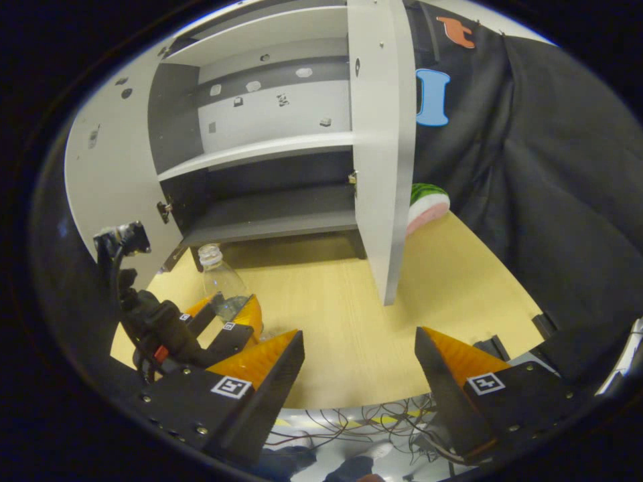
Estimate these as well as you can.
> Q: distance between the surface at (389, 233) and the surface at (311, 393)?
32.0 cm
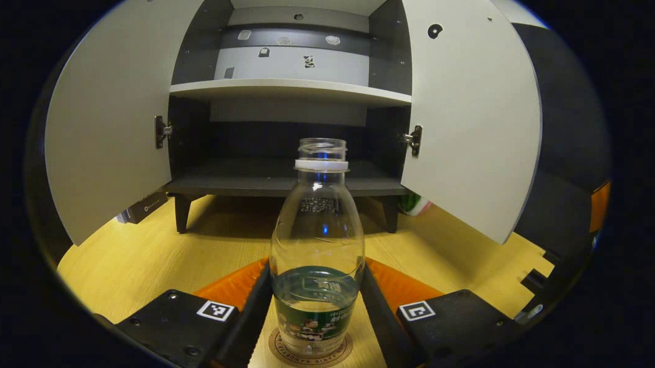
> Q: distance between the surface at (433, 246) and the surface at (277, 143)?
49.9 cm
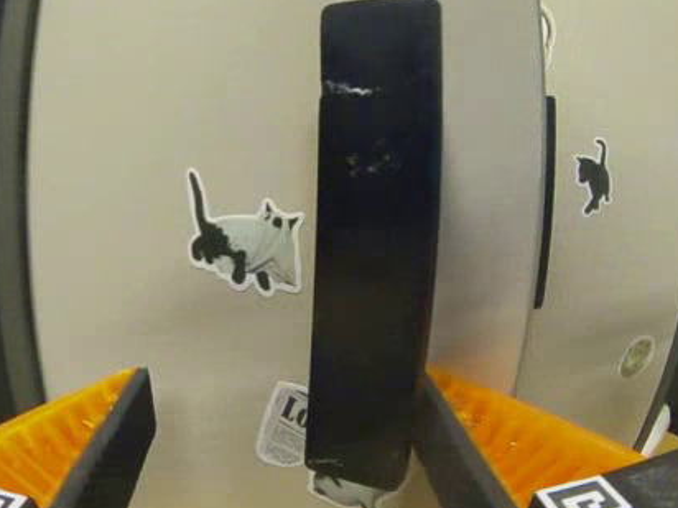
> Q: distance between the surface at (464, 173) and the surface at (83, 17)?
18.8 cm
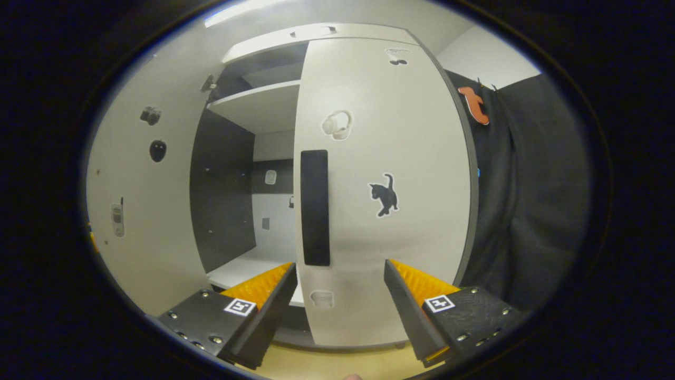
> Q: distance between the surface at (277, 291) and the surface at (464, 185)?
26.2 cm
